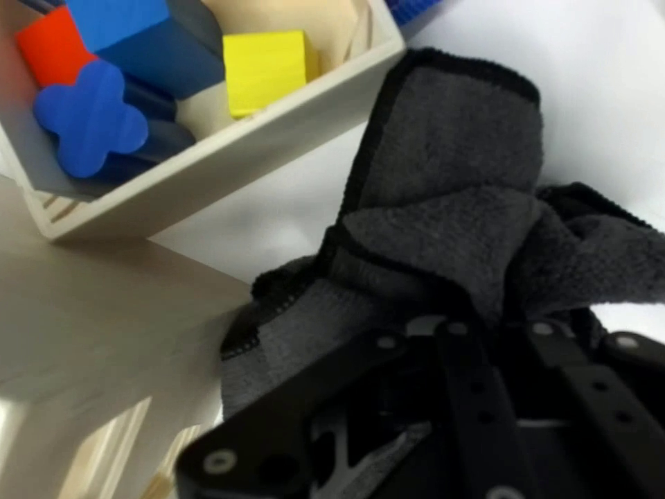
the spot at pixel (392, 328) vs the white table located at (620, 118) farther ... white table located at (620, 118)
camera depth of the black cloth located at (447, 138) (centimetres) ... 15.1
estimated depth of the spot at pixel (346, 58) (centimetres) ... 20.9
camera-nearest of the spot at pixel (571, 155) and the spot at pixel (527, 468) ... spot at pixel (527, 468)
